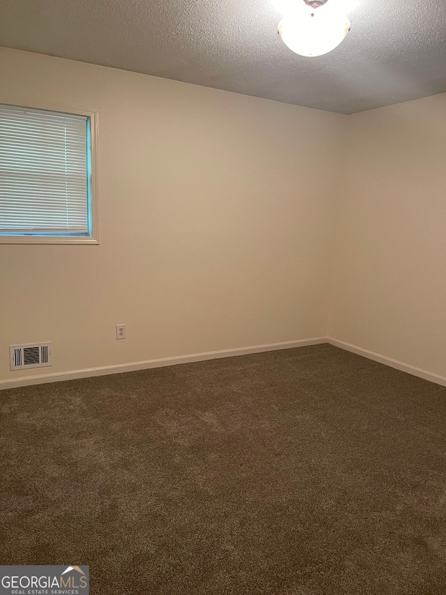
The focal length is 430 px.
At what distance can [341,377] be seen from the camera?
12.7ft

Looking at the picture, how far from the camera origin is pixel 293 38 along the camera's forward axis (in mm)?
2307

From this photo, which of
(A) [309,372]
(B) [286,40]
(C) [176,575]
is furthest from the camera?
(A) [309,372]

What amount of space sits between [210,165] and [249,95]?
0.77 meters

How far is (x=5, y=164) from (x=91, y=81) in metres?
0.92

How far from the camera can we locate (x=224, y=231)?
4.11 meters

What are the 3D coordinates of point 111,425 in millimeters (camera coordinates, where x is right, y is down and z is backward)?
(-736, 844, -2811)

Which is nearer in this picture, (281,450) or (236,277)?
(281,450)

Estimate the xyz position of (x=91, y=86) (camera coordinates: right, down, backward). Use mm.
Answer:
(-1017, -1635, -3307)

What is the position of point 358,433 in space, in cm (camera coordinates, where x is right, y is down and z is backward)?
(90, 90, -284)

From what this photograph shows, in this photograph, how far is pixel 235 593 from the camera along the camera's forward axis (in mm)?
1566

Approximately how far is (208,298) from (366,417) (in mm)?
1788

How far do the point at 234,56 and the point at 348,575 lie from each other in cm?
313

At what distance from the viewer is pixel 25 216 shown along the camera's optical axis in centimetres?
323

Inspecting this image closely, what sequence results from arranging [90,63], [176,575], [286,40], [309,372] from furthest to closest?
1. [309,372]
2. [90,63]
3. [286,40]
4. [176,575]

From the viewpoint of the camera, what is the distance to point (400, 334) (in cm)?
417

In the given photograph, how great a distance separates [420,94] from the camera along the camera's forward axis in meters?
3.71

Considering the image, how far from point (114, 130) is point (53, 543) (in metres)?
2.91

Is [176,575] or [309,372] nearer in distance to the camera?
[176,575]

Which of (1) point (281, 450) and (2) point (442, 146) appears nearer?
(1) point (281, 450)

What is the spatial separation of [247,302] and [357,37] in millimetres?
2468

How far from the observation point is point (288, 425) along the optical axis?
9.52 ft

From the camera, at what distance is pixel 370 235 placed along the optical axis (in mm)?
4434
